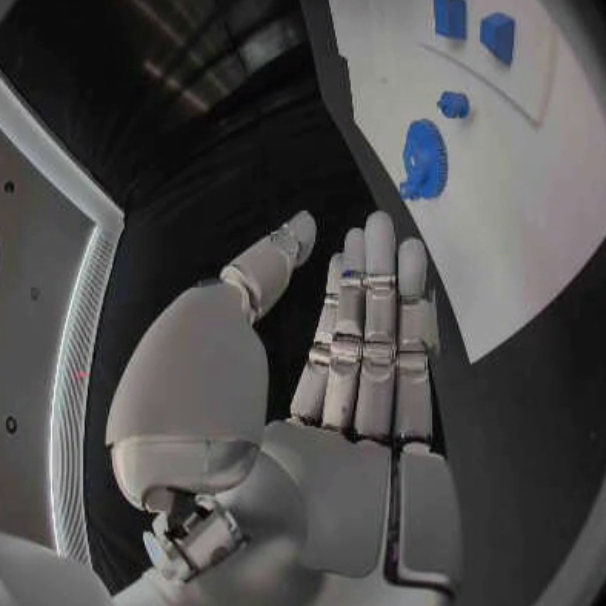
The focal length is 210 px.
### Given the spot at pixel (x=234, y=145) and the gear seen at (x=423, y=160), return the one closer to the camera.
The gear seen at (x=423, y=160)

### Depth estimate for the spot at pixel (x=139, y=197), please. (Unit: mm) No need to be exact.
1330 mm

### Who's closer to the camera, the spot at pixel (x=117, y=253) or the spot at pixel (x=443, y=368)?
The spot at pixel (x=443, y=368)

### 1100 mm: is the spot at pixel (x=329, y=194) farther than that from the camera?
No

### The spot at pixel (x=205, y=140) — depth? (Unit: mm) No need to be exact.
1145 mm

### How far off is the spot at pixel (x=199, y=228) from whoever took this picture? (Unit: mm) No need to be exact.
977 mm

